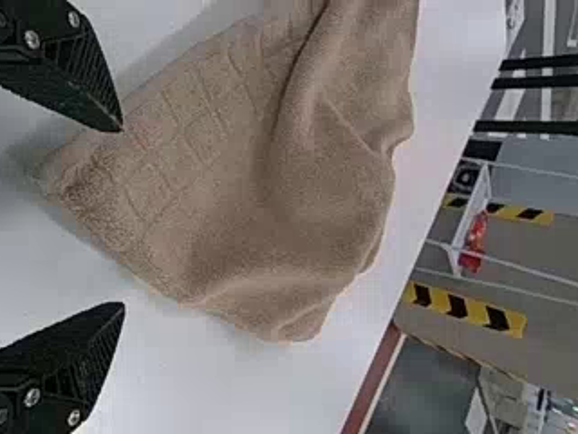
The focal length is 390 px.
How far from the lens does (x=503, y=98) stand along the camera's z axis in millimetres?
3979

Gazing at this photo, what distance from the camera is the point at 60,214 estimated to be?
0.215 metres

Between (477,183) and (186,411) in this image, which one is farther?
(477,183)

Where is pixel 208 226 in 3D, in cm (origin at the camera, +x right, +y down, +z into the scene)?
(-6.1, 0.7, 29.3)

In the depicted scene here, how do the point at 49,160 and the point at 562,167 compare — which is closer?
the point at 49,160

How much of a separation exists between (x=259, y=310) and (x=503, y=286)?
199.5 centimetres

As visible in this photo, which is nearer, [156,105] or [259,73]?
[156,105]

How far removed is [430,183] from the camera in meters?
0.598

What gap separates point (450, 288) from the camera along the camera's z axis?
213.0 centimetres

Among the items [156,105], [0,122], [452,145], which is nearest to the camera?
[0,122]

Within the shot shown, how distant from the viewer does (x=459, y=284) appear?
2.113 meters

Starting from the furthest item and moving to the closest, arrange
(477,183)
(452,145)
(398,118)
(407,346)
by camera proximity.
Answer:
(407,346), (477,183), (452,145), (398,118)

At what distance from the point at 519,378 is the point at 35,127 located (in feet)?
9.033

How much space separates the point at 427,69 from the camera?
0.527 metres

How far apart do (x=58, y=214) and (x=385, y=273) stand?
16.18 inches

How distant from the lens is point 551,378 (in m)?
2.084

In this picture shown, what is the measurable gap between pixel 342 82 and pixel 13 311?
0.310 metres

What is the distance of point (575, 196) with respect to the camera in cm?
198.5

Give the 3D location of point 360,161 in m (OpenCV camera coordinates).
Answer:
(0.065, -0.051, 0.363)

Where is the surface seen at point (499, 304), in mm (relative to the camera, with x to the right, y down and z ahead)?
(1043, 435, 1981)

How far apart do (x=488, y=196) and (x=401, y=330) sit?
1.089m

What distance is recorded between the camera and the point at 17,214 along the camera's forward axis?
19.9 centimetres

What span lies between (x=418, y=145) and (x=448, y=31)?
0.563ft
